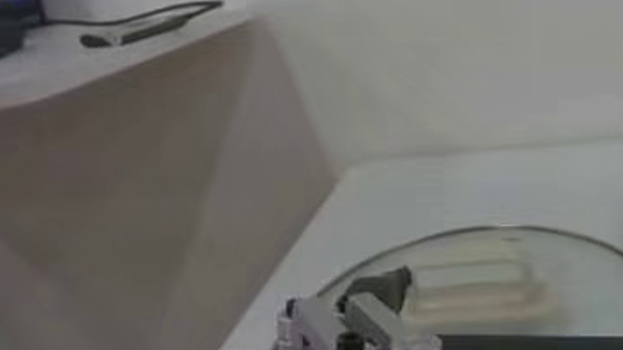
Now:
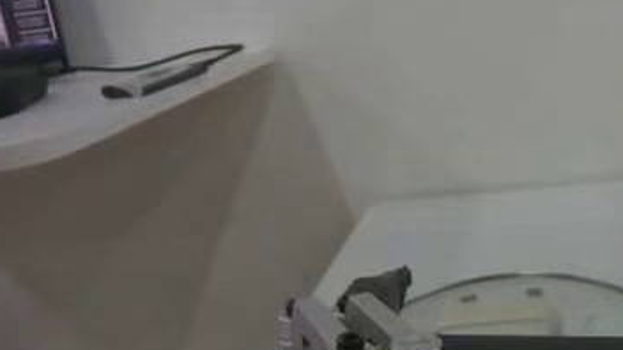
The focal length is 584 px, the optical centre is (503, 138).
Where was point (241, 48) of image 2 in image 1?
[221, 5]
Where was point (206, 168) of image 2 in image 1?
[187, 127]
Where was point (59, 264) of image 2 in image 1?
[41, 221]
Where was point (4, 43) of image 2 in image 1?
out of view
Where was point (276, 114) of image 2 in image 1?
[258, 72]
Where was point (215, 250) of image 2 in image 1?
[197, 208]
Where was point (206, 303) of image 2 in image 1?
[189, 260]
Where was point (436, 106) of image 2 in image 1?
[417, 66]
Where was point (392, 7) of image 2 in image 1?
out of view
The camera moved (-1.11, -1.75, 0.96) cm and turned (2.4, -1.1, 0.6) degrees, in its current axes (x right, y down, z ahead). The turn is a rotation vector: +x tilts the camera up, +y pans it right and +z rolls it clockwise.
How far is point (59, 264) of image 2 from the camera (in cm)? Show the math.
Match in image 1: (41, 221)
Lens distortion: too large to triangulate
Estimated depth ≈ 78.6 cm
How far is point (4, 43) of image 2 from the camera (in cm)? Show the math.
Match in image 1: out of view, so can't triangulate
Estimated depth ≈ 64.7 cm
